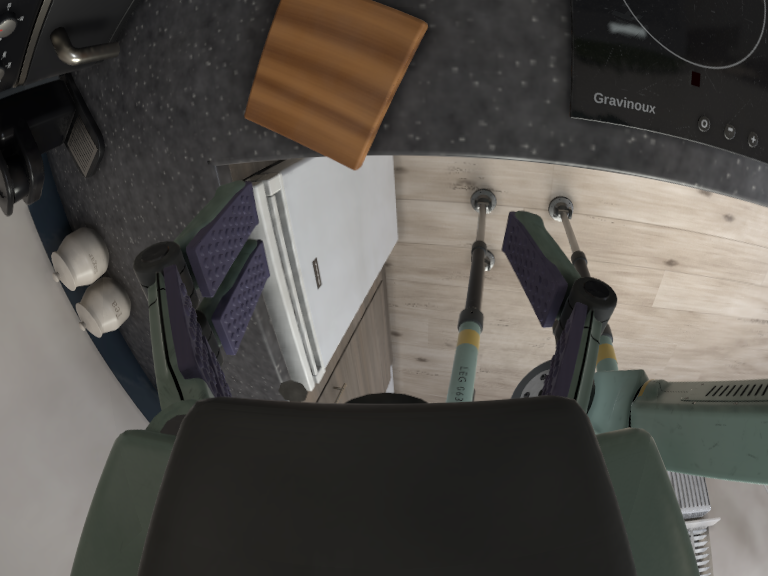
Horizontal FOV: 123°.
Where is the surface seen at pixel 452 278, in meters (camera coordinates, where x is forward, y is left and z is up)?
(1.515, -0.294, 0.041)

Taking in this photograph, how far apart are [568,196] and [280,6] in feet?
3.855

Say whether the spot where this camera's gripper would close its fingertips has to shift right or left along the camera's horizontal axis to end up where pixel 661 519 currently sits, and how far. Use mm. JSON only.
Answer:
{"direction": "right", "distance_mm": 36}

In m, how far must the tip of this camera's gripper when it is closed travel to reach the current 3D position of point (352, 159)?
0.294

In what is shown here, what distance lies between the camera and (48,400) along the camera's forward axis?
0.641m

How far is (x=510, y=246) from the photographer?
0.439 feet

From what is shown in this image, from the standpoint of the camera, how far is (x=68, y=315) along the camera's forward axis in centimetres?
72.0

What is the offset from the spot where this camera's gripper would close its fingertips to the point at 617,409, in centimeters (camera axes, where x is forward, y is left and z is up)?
(14.9, -22.5, -13.5)

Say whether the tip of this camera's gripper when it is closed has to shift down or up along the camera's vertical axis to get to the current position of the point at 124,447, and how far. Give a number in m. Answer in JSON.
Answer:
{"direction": "down", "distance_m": 0.041}

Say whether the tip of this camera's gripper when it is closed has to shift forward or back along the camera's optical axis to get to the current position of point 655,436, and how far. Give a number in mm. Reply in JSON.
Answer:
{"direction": "forward", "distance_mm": 102}

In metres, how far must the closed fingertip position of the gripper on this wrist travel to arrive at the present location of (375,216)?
1.019

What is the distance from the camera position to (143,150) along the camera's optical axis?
0.492 meters

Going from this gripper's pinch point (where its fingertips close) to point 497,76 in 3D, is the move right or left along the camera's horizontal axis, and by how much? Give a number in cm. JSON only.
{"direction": "right", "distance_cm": 11.8}

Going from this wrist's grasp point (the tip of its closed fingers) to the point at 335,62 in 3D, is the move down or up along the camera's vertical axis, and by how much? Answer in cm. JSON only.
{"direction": "up", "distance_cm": 22.5}

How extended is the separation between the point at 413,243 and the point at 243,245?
4.513ft

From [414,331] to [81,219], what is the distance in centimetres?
146.7

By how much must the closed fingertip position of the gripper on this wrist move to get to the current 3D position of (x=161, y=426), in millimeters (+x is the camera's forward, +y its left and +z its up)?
(-87, 34, -39)

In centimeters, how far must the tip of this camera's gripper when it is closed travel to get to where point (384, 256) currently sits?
114.5

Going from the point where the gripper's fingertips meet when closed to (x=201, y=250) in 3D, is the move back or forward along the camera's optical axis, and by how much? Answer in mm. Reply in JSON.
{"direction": "back", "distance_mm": 42}

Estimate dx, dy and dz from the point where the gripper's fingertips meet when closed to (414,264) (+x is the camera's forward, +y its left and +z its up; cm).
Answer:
(140.0, -13.1, 8.3)
